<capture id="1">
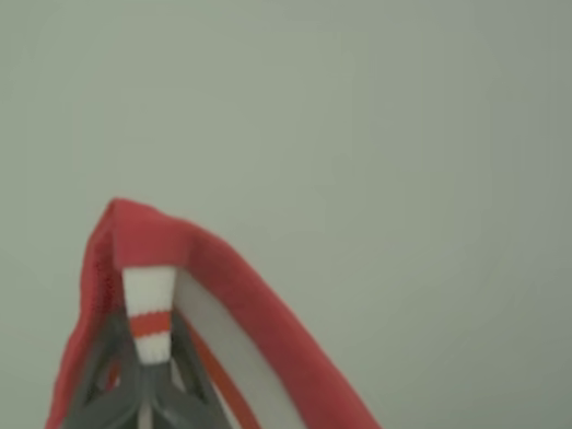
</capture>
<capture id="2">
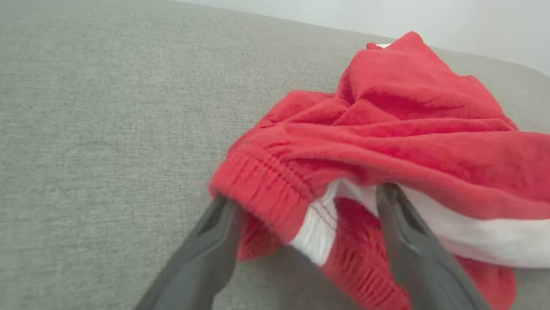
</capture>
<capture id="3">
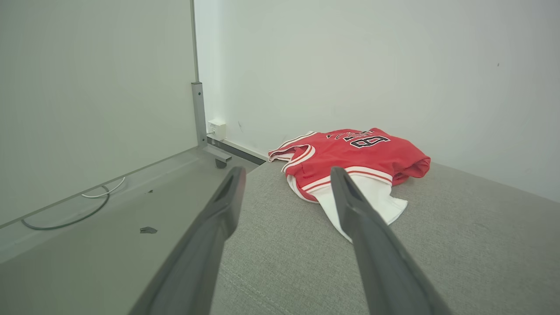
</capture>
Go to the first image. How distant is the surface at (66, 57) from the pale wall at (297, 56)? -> approx. 18.2 centimetres
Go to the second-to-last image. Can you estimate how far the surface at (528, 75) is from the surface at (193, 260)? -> approx. 61.1 centimetres
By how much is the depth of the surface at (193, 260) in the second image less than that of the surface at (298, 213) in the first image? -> 39.0 centimetres
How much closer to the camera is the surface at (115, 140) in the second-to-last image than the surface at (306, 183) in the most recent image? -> 17.4 centimetres
